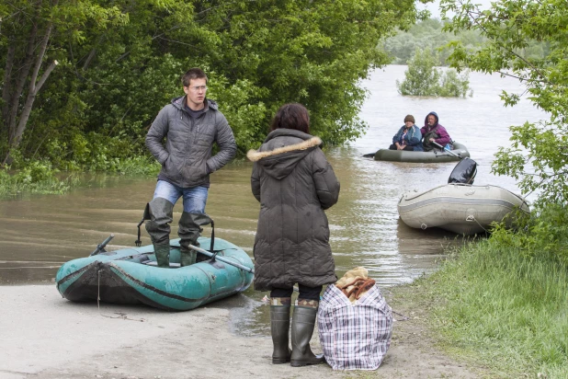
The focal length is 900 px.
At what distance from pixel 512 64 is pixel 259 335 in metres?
4.66

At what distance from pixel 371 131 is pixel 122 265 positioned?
30.0m

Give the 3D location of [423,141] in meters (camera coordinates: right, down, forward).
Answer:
(3.66, -1.27, 23.53)

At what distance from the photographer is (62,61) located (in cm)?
1755

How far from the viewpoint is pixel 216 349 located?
21.0 feet

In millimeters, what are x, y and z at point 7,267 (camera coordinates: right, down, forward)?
(-2767, 778, 8977)

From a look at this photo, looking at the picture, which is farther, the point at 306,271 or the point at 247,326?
the point at 247,326

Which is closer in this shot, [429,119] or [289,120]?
[289,120]

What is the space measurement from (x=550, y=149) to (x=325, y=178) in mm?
3320

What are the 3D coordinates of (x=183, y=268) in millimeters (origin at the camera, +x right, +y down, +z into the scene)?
(-864, 675, 7695)

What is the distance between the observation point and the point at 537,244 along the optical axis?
8938 mm

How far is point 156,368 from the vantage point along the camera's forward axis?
5691mm

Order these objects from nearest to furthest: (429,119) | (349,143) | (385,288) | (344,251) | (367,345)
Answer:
1. (367,345)
2. (385,288)
3. (344,251)
4. (429,119)
5. (349,143)

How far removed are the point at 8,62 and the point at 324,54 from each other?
10.0 meters

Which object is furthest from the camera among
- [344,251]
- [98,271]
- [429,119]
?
[429,119]

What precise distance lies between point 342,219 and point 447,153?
32.6 ft

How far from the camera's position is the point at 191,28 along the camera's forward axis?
20.0 m

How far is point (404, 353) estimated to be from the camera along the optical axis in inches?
247

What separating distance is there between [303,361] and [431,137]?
1792 centimetres

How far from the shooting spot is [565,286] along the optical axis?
822 centimetres

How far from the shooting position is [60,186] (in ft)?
49.4

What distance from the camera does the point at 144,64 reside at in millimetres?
20031

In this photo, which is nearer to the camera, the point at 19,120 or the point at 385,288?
the point at 385,288
